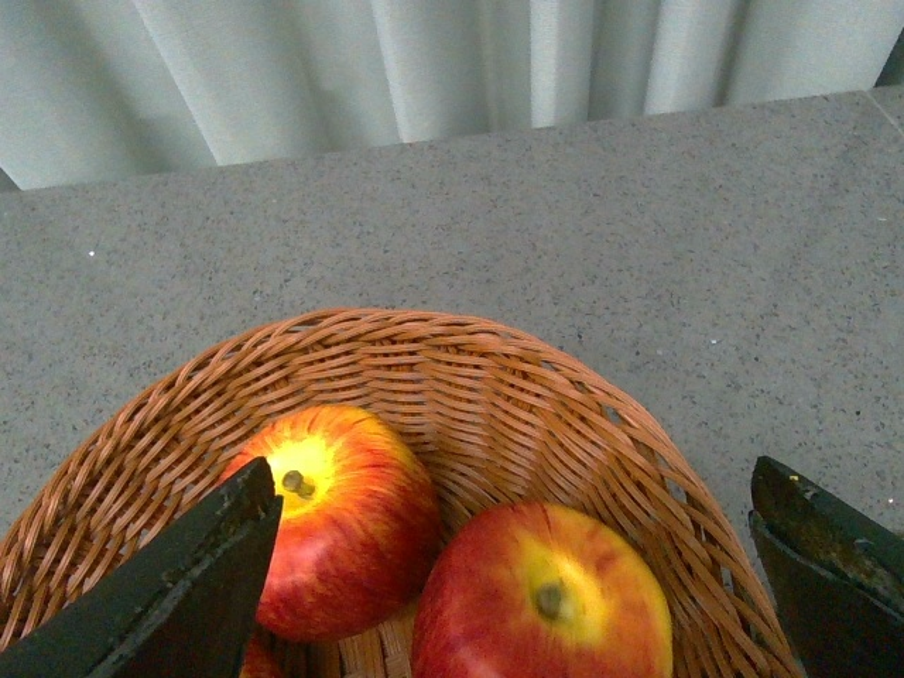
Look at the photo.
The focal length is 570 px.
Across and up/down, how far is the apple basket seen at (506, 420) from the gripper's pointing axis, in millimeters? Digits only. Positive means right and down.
[12, 62]
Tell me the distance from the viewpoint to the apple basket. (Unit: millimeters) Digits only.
215
